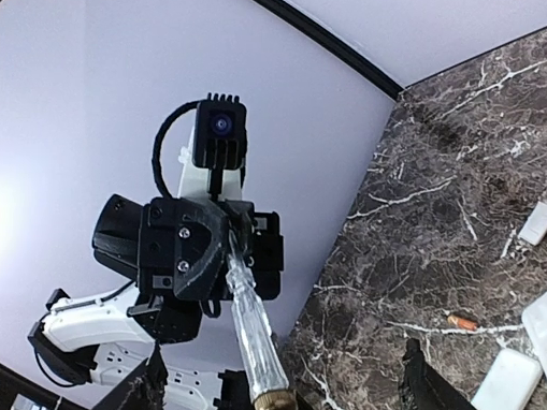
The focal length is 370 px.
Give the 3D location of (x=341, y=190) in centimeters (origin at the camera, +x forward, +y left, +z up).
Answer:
(83.8, -15.6, 3.3)

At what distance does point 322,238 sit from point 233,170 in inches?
22.84

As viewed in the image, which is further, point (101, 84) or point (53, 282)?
point (101, 84)

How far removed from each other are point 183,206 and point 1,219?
0.600 metres

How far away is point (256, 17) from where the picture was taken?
0.790 m

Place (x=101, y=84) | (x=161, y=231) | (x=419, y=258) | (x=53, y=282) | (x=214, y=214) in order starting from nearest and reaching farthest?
(x=214, y=214), (x=161, y=231), (x=419, y=258), (x=53, y=282), (x=101, y=84)

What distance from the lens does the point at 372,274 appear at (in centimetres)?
59.6

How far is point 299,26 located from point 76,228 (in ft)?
2.200

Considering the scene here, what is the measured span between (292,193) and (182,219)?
1.895 feet

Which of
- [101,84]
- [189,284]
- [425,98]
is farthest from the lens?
[425,98]

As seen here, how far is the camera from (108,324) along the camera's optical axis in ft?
1.250

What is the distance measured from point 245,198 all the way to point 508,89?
1.777 feet

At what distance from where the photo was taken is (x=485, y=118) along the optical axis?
51.5 cm

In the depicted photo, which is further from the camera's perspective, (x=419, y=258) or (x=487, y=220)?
(x=419, y=258)

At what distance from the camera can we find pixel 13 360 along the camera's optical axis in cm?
58.1

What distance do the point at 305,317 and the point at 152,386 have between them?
25.96 inches

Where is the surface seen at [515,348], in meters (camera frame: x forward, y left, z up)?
(0.302, -0.246, -0.150)

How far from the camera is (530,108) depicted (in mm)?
426

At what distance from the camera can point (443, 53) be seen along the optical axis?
26.94 inches

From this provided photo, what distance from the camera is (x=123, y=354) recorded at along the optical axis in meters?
0.490

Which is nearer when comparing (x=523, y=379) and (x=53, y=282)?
(x=523, y=379)

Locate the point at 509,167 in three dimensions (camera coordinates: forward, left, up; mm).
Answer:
(425, -319, 47)

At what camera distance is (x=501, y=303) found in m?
0.346
